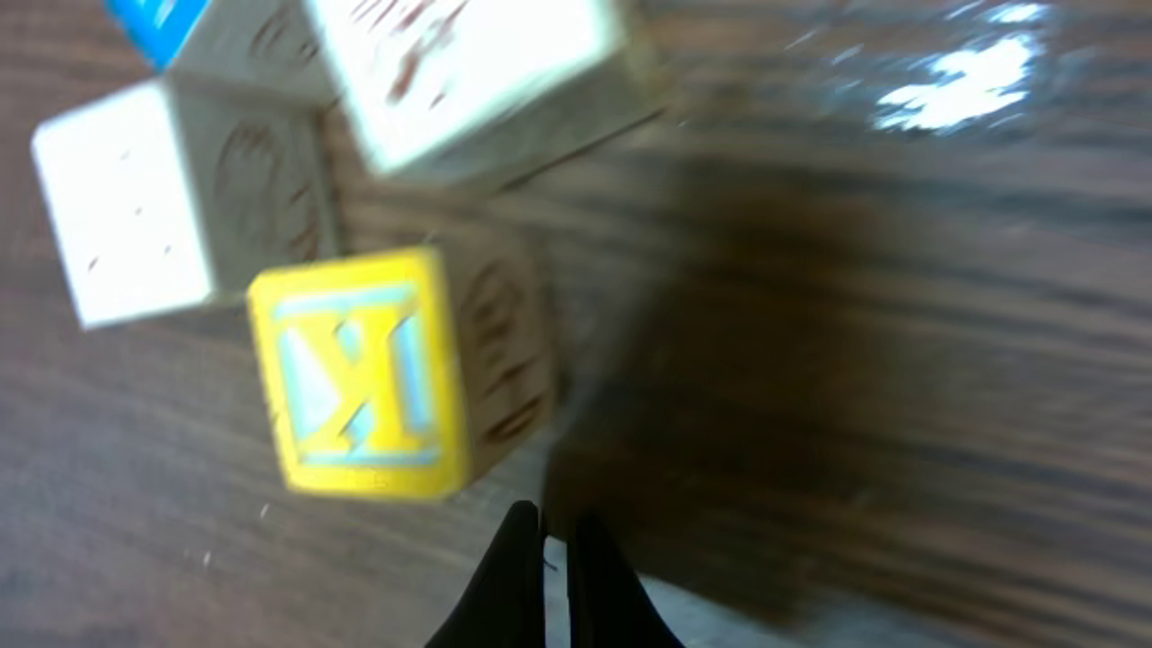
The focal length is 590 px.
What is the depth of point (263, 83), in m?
0.090
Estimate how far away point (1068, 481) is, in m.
0.076
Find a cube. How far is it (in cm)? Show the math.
Pixel: (182, 164)
Opposite edges: (157, 79), (218, 303)
Size in the image = √((218 − 157)² + (303 − 79)²) = 232 px
Actual size ≈ 3.2 cm
Distance = focal length × actual size ÷ size in the image = 590 × 3.2 ÷ 232 = 8.1 cm
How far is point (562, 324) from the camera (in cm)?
9.7
